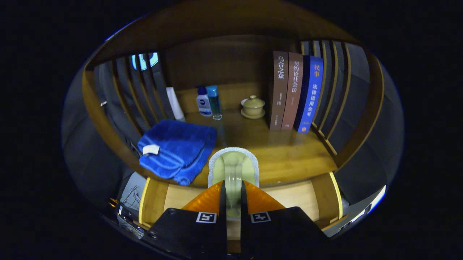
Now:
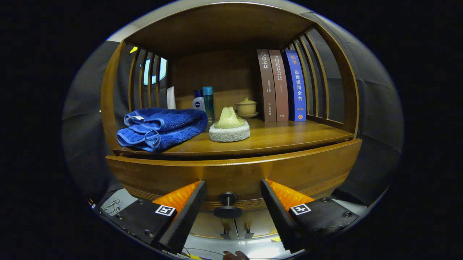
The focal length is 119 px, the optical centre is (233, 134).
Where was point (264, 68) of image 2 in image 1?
[279, 78]
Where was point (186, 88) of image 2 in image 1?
[187, 82]
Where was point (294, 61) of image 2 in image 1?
[316, 73]
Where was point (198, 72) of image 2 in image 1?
[197, 61]
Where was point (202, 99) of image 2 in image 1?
[206, 97]
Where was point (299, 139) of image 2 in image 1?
[290, 175]
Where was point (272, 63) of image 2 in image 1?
[290, 71]
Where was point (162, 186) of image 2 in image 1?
hidden
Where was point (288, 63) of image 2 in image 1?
[309, 73]
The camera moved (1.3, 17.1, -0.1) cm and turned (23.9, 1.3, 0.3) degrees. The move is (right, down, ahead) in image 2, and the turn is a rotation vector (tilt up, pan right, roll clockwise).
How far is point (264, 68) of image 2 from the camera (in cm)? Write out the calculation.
Match in image 1: (279, 78)
Lens distortion: too large to triangulate
Depth ≈ 27.7 cm
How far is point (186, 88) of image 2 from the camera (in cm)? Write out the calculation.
Match in image 1: (187, 82)
Lens distortion: too large to triangulate
Depth ≈ 45.2 cm
